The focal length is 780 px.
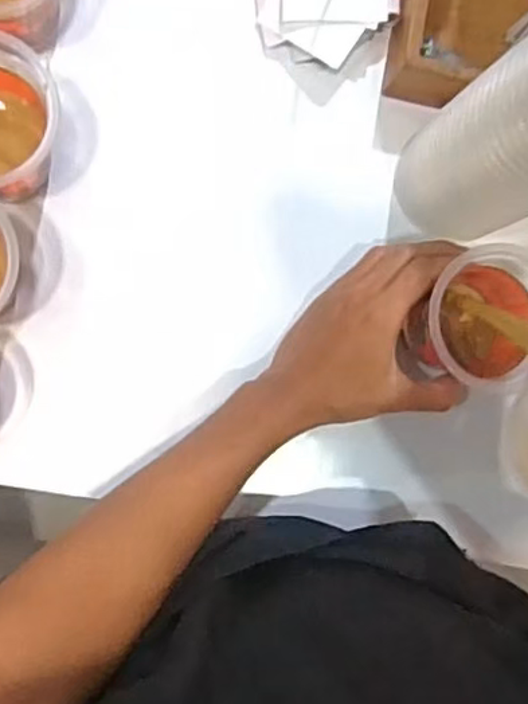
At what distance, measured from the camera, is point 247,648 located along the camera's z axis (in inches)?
15.03

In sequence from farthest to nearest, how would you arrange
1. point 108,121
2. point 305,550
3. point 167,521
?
point 108,121, point 305,550, point 167,521

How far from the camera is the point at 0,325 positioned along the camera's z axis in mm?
530

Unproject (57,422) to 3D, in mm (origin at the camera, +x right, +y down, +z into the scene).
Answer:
(-145, 50, 542)

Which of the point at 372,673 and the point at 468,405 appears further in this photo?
the point at 468,405

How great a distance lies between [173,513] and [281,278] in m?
0.203

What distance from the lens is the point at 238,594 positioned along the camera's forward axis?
1.398 feet

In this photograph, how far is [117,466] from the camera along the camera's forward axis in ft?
1.803

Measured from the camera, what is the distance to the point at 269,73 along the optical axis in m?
0.569

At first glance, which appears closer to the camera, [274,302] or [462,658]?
[462,658]

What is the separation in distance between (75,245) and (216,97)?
14.9cm

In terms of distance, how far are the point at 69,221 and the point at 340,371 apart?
217 millimetres

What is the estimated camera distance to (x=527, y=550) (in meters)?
0.571

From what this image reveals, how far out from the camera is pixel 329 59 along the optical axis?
552mm

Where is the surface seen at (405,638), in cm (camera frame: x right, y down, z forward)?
(7.3, 14.9, 40.7)

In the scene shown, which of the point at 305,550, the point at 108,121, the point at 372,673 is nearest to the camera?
the point at 372,673

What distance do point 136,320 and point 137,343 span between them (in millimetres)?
16

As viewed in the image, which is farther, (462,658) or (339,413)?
(339,413)

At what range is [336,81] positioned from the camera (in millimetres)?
577

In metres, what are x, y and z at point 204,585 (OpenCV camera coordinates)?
(-0.033, 0.129, 0.430)

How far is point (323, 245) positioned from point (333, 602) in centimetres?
25.5

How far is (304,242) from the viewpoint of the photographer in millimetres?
566

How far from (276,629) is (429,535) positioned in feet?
0.490
